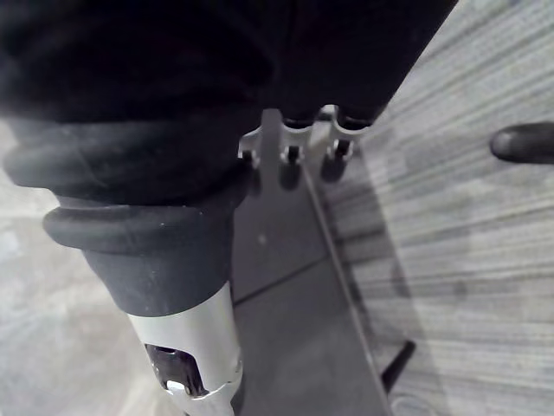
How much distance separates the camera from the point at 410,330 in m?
0.702

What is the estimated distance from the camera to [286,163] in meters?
0.199

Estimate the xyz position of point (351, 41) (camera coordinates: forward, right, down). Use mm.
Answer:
(63, 20, -42)

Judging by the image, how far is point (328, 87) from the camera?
79mm

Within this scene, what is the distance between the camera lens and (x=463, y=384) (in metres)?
0.635

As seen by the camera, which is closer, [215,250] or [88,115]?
[88,115]

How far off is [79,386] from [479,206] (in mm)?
704

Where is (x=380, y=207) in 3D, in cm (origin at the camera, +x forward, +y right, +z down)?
(66.9, 28.2, -2.3)

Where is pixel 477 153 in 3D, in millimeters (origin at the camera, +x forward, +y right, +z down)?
(500, 400, -121)

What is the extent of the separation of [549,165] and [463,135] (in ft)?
0.471

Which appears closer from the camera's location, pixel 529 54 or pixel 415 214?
pixel 529 54

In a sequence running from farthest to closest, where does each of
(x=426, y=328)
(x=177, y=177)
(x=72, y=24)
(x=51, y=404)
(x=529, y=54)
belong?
(x=426, y=328) > (x=529, y=54) > (x=51, y=404) > (x=177, y=177) > (x=72, y=24)

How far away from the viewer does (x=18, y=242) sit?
0.880 feet

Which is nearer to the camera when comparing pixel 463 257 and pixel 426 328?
pixel 463 257

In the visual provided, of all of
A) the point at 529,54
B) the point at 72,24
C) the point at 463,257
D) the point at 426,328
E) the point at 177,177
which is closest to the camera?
the point at 72,24

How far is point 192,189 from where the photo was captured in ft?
0.188

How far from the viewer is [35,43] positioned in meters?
0.035

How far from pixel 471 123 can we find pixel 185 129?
62.0 cm

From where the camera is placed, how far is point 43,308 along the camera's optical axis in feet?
0.880

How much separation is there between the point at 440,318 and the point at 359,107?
0.723 m

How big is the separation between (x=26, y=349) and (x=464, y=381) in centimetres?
86.5

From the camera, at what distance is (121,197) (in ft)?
0.172
